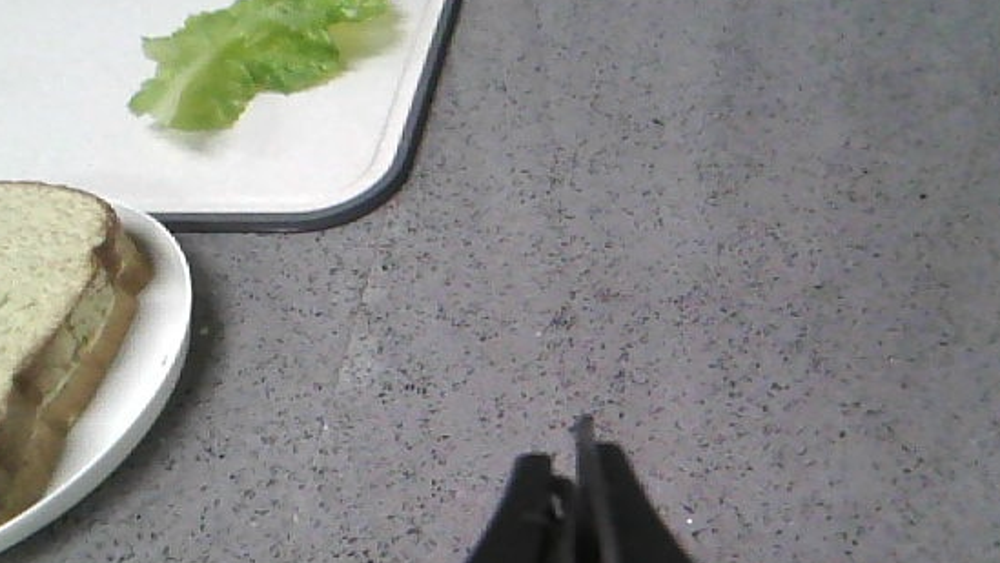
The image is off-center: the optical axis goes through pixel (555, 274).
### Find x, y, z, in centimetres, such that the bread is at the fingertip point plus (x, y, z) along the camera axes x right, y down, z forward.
-18.6, -3.3, 22.2

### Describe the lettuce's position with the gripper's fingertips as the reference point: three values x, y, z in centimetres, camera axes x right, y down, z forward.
-15.6, -15.2, 35.6

